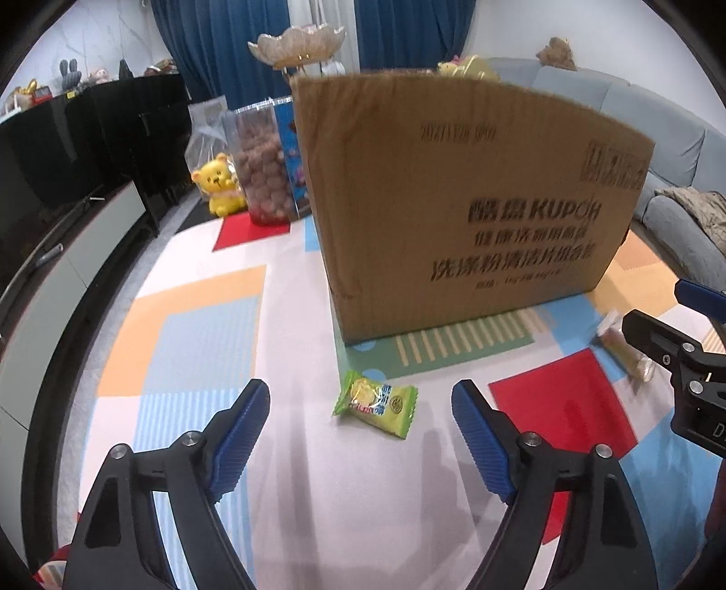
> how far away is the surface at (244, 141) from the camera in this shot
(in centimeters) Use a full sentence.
The surface at (244, 141) lies at roughly 22.7 centimetres from the camera.
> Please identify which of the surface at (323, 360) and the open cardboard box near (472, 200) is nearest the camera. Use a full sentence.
Of the surface at (323, 360) and the open cardboard box near (472, 200), the lower depth value goes to the open cardboard box near (472, 200).
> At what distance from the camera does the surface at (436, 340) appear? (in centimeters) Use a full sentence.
In camera coordinates, the surface at (436, 340) has a depth of 17.6 centimetres.
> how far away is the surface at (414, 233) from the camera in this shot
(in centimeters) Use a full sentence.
The distance from the camera to the surface at (414, 233) is 12.3 centimetres.
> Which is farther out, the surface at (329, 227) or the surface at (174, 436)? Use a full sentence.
Between the surface at (174, 436) and the surface at (329, 227), the one that lies farther from the camera is the surface at (174, 436).
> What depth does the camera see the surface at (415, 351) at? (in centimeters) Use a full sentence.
The image puts the surface at (415, 351) at a depth of 17.1 centimetres.
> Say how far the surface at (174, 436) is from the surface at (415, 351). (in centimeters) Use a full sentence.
A straight line from the surface at (174, 436) to the surface at (415, 351) would be 16.9 centimetres long.
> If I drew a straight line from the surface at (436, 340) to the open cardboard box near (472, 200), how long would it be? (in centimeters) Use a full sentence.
Measured point to point, the surface at (436, 340) and the open cardboard box near (472, 200) are 9.3 centimetres apart.
